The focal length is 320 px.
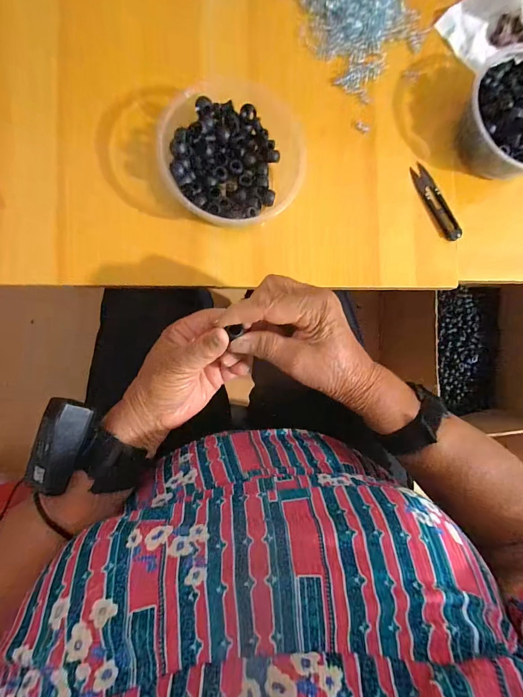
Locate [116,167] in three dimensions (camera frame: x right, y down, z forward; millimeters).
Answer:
(-158, -198, 354)

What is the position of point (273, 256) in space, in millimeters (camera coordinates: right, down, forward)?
(14, -107, 378)

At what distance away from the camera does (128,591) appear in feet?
0.58

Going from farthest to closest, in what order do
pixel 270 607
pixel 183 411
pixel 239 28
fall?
pixel 239 28, pixel 183 411, pixel 270 607

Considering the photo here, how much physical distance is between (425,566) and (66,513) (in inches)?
10.06

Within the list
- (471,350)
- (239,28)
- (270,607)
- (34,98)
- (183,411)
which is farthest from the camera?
(471,350)

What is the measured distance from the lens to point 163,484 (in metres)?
0.29

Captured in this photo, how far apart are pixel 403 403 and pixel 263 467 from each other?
13.2 cm

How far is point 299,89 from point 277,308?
0.31 meters

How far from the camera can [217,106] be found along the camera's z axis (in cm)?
33.2

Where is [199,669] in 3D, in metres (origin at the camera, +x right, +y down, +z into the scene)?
(-0.028, 0.147, 0.149)

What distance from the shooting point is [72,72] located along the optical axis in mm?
350

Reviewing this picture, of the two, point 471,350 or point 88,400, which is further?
point 471,350

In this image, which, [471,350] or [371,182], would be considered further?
[471,350]

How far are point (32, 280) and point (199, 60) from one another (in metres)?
0.31

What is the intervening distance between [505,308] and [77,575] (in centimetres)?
96.6

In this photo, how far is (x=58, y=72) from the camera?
347 mm

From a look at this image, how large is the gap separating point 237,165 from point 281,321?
0.22m

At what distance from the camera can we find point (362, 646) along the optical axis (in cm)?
15.3

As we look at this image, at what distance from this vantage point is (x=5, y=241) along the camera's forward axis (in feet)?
1.11

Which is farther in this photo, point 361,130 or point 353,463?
point 361,130

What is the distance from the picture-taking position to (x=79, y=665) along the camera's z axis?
0.495 ft

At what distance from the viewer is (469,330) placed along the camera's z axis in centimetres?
77.9
